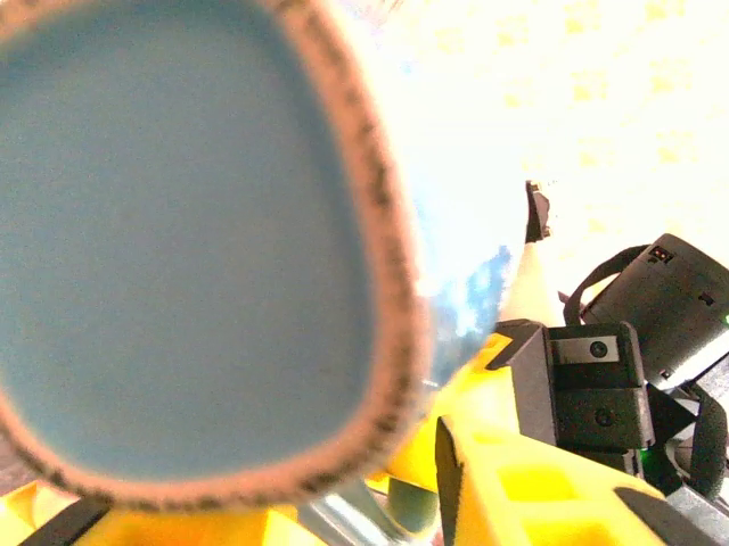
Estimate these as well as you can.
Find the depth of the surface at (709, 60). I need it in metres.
0.858 metres
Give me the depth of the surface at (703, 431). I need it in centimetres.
22.3 centimetres
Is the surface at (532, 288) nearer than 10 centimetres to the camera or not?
No
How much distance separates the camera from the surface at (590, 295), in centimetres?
26.4 centimetres
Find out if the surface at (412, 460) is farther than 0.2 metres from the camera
No
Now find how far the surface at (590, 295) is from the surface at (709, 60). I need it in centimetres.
90.7 centimetres
